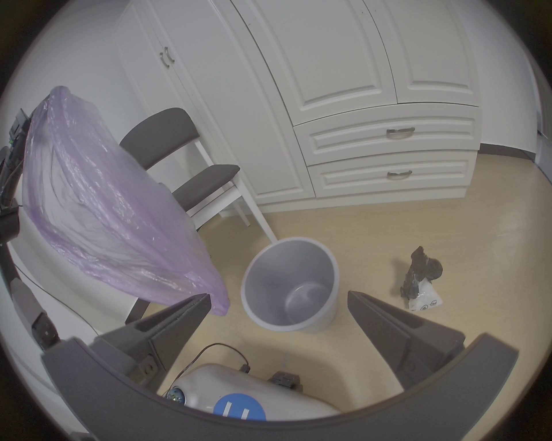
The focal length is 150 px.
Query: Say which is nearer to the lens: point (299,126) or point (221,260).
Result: Point (299,126)
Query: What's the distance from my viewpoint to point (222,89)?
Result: 47.4 centimeters
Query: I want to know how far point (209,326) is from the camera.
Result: 52.5 centimeters
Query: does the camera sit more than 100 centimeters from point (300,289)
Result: No
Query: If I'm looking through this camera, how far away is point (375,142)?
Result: 45.8 centimeters
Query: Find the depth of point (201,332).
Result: 51.3 centimeters
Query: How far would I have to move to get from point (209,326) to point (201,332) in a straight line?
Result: 4.9 centimeters
